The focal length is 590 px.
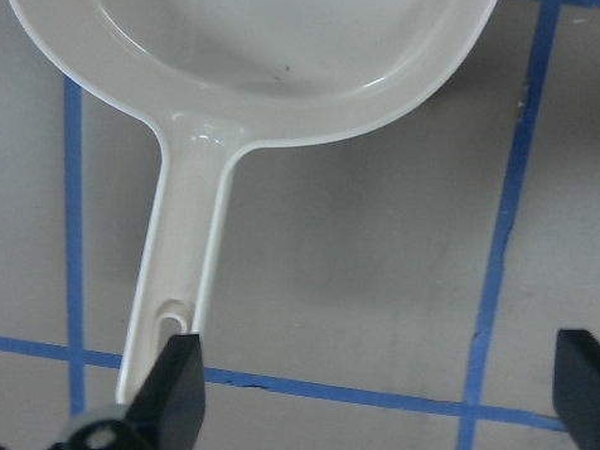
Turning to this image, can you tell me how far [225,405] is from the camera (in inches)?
14.58

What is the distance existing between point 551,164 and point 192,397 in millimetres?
238

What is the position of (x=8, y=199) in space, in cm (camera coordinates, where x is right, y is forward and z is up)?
(-16.5, 34.4, 1.5)

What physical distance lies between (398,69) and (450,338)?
156mm

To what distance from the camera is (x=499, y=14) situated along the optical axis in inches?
11.13

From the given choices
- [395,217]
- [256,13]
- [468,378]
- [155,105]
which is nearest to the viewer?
[155,105]

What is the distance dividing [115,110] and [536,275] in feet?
0.811

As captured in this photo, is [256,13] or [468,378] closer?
[256,13]

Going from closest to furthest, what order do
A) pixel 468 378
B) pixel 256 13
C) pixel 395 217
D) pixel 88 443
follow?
pixel 88 443, pixel 256 13, pixel 395 217, pixel 468 378

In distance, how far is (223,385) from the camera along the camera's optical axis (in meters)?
0.366

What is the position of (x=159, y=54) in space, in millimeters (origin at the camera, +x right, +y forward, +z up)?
(-72, 304, 88)

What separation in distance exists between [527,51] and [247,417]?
0.266m

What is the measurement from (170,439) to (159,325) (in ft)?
0.494

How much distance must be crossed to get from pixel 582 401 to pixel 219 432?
29.0 centimetres

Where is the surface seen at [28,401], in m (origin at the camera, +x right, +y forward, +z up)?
(-0.170, 0.386, -0.111)

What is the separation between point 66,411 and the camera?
1.264ft

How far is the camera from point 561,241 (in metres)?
0.314

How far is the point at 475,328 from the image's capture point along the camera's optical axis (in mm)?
335

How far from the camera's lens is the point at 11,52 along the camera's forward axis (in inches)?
12.49

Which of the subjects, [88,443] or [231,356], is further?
[231,356]

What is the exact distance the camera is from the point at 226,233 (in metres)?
0.335

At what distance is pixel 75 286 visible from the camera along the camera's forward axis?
35.7 cm
